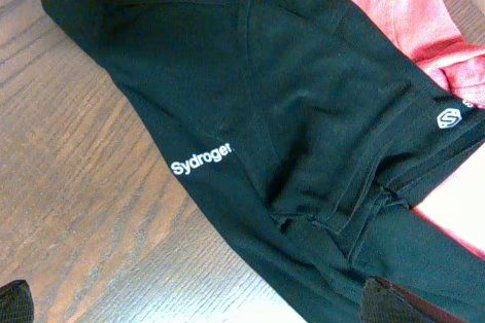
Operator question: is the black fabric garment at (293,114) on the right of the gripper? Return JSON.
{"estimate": true}
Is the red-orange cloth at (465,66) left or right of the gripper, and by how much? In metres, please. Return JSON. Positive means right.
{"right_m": 0.24}
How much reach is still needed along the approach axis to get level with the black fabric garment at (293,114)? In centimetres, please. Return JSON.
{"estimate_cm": 22}
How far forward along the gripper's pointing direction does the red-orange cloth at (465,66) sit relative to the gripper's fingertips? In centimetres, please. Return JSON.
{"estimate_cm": 23}
